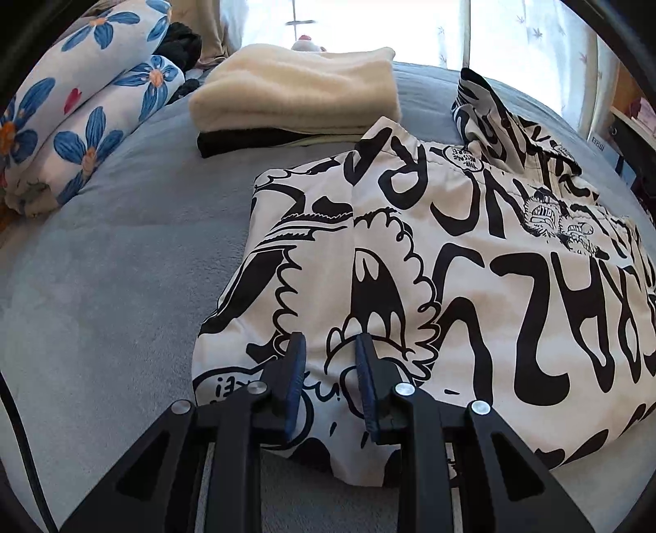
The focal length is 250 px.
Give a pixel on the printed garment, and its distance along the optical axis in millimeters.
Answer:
(471, 263), 138 millimeters

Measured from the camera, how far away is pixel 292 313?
114 millimetres

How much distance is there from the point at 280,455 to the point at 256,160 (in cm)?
25.8

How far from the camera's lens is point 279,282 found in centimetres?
12.0

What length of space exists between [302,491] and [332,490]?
0.013m

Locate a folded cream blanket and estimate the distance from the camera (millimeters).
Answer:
(299,94), 218 millimeters

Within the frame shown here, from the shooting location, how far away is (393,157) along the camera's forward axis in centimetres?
19.0

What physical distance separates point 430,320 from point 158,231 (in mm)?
218

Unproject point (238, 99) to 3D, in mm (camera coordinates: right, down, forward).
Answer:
(-96, -194, 213)

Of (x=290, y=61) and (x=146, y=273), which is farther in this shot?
(x=290, y=61)

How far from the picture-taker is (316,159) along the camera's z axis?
234 millimetres

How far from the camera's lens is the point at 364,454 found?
0.080 m

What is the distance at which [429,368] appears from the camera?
0.105m

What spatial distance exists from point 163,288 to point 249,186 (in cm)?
11.8

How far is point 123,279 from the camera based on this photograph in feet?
0.509

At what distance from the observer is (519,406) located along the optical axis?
8.6 centimetres

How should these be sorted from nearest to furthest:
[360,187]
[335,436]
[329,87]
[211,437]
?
[211,437] < [335,436] < [360,187] < [329,87]

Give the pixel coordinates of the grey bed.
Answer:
(102, 287)

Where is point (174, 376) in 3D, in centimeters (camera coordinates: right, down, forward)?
(-8.5, 5.6, 11.5)

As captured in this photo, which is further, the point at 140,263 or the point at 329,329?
the point at 140,263
